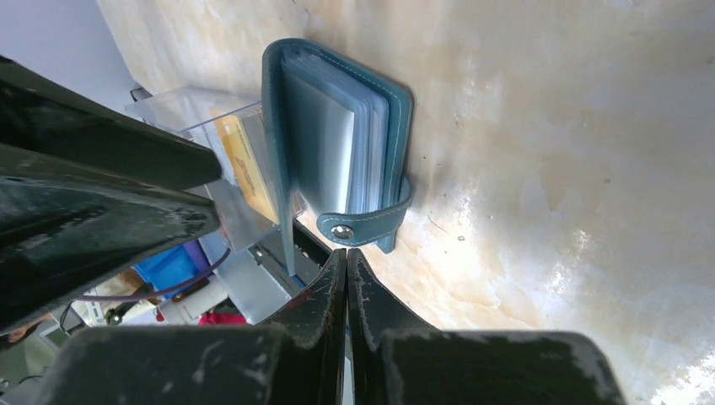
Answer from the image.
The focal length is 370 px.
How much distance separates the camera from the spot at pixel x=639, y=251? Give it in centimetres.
10.7 centimetres
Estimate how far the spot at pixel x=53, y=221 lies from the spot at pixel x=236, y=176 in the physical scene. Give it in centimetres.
17.0 centimetres
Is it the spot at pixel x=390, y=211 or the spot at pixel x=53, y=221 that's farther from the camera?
the spot at pixel x=390, y=211
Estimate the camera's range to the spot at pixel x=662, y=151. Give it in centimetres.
9.1 centimetres
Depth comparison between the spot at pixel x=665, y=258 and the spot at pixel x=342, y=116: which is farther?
the spot at pixel x=342, y=116
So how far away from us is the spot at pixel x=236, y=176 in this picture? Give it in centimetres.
27.7 centimetres
